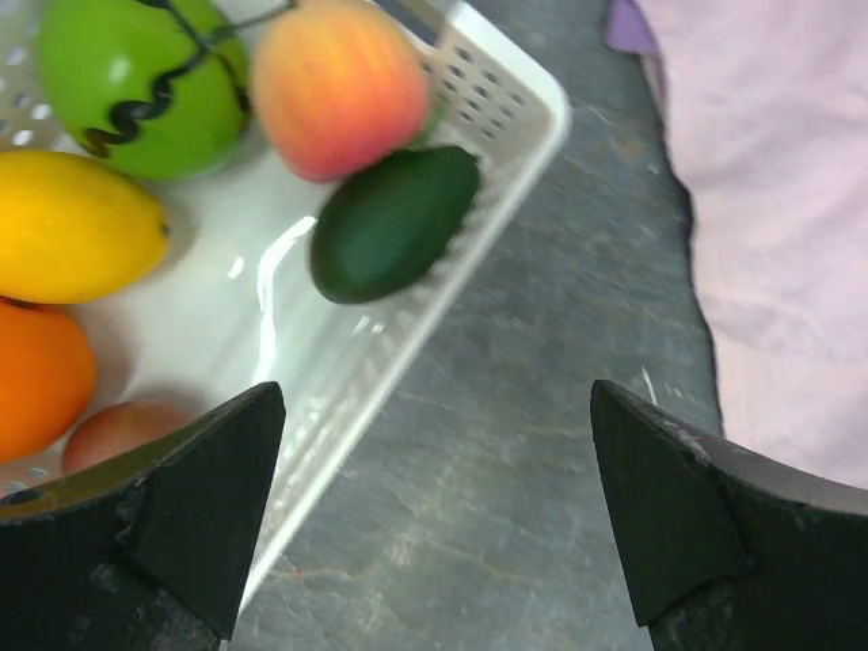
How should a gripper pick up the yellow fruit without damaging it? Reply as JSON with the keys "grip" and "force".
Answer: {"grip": "close the fingers around its middle", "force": "gentle"}
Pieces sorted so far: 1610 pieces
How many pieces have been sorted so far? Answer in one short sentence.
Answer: So far, 1610 pieces have been sorted.
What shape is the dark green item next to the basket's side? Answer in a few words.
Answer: Oval, like an egg
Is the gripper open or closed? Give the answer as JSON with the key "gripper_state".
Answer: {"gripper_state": "open"}
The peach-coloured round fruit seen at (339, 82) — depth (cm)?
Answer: Roughly 20.3 cm.
